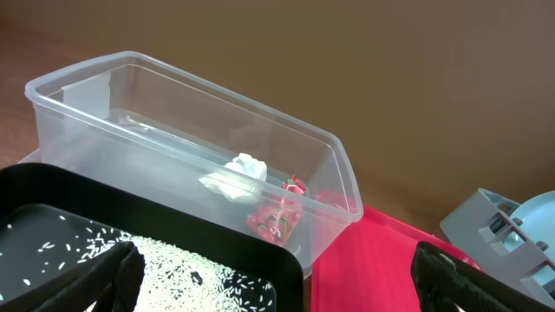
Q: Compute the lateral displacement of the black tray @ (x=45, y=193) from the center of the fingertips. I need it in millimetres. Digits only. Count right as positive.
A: -212
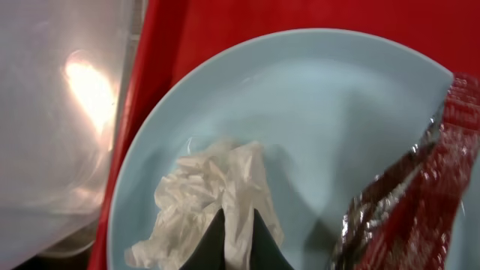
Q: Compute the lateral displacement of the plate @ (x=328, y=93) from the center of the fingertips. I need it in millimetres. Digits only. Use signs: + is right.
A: +47
